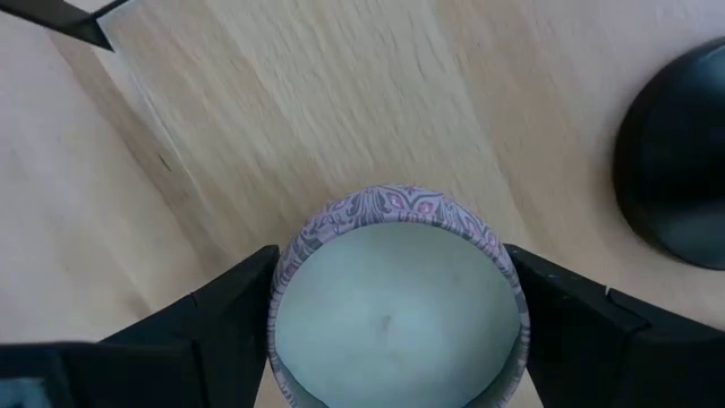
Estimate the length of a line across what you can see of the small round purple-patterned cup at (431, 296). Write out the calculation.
Real size ≈ 5.6 cm
Edge pixels: (272, 296), (523, 296)
Apparent size = 523 - 272 = 251 px
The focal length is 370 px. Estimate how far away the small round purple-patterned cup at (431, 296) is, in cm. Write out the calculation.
Distance from the camera = focal length × real size / apparent size = 370 × 5.6 / 251 = 8.3 cm
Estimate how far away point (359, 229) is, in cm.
8.3
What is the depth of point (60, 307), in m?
0.17
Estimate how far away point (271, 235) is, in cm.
11.5
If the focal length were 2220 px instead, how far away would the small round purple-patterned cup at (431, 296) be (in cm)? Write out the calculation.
Distance from the camera = focal length × real size / apparent size = 2220 × 5.6 / 251 = 49.5 cm
